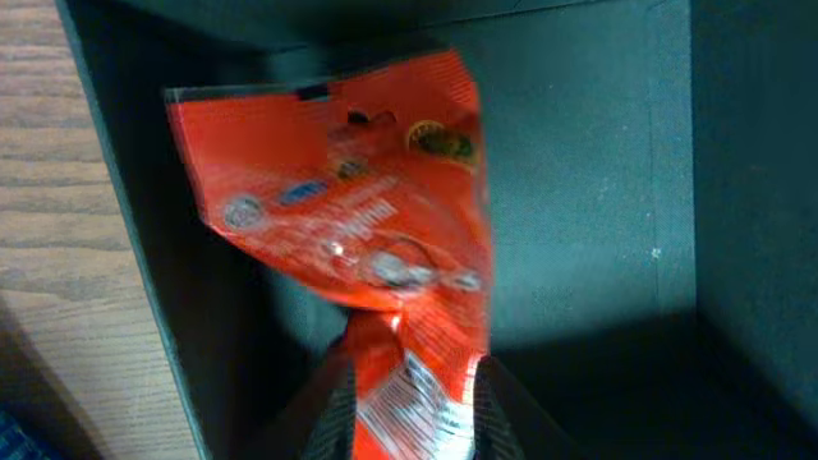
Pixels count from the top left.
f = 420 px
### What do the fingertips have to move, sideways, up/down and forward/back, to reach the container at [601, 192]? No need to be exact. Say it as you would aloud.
right eighty-two millimetres, up nine millimetres and forward ninety-seven millimetres

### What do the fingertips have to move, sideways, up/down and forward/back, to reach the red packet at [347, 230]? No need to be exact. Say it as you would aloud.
left sixteen millimetres, up twenty-six millimetres and forward twenty-three millimetres

